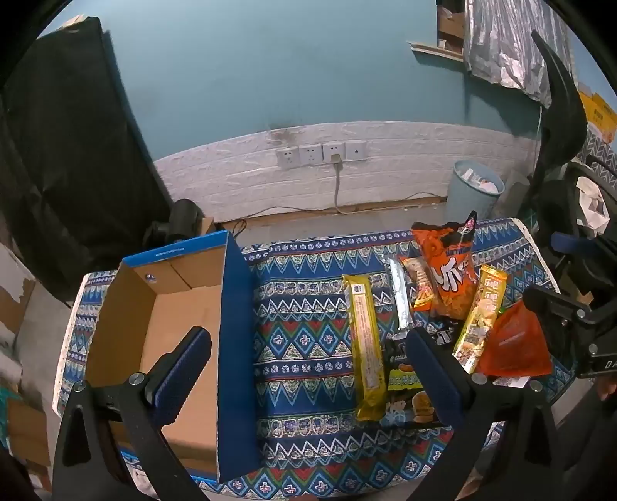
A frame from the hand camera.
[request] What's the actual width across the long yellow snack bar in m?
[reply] 0.038
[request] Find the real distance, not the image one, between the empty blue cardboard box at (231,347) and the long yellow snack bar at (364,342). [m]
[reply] 0.164
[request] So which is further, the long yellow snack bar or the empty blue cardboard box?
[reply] long yellow snack bar
